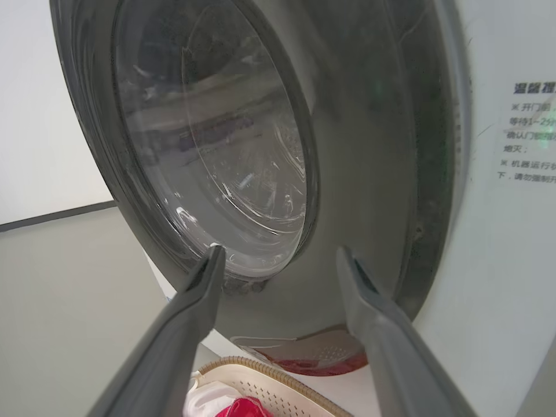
**Estimate the distance between the camera and point [475, 121]. Give it in cm. Return JSON.**
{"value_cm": 14.9}

**camera to point [553, 62] distance pls
Give it in cm. Return JSON.**
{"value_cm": 12.3}

**Quick sanity check: point [220, 376] more than 29 centimeters out from the camera? Return JSON.**
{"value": true}

**Compute the depth of point [442, 312] in camera coordinates. Give it in cm. Return JSON.**
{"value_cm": 20.4}

**Quick check: how far is point [220, 376] from point [553, 62]? Give it in cm. Return JSON.**
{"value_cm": 51.6}

**i need the depth for point [515, 371]
Give it in cm. Return JSON.**
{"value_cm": 18.6}

